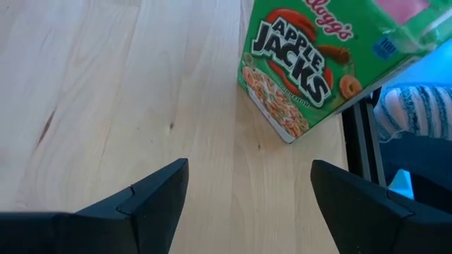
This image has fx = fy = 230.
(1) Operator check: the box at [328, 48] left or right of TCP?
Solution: Right.
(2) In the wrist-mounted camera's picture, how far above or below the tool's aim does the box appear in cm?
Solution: Up by 5.5 cm.
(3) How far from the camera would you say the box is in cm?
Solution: 9.7 cm.
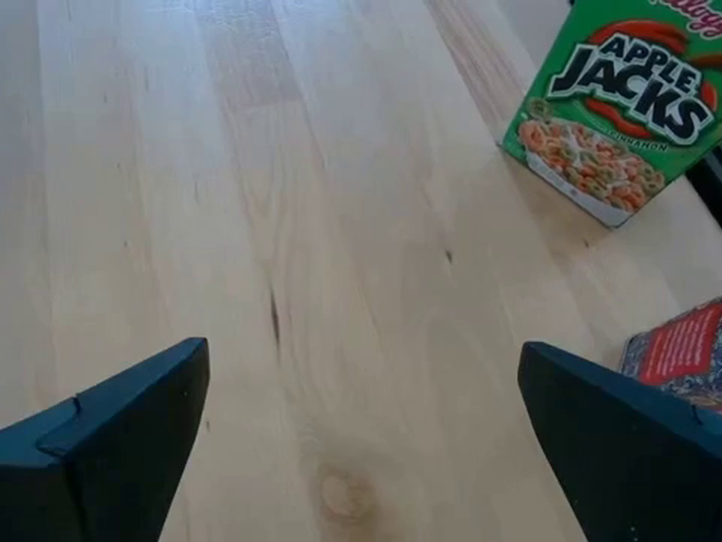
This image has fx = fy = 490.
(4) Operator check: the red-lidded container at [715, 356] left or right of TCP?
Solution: Right.
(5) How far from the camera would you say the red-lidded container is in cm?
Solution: 15.7 cm.
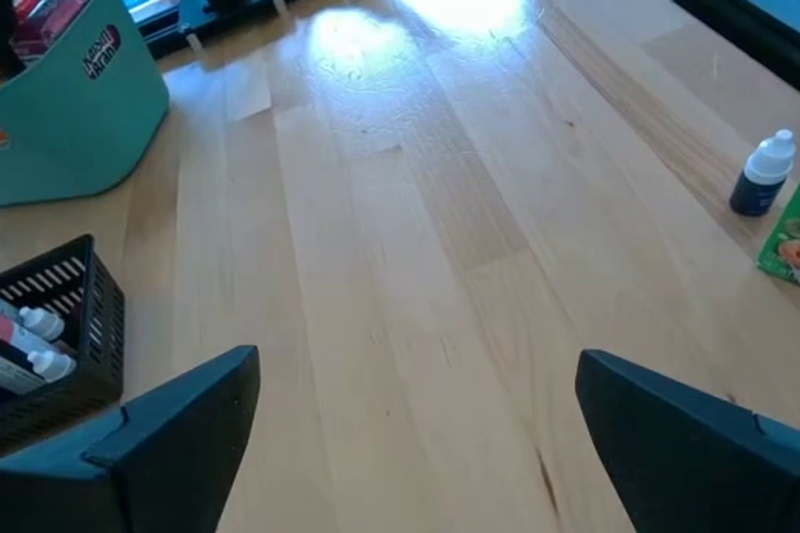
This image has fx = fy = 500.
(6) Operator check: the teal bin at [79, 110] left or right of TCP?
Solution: Left.
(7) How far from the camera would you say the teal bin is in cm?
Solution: 40.5 cm.
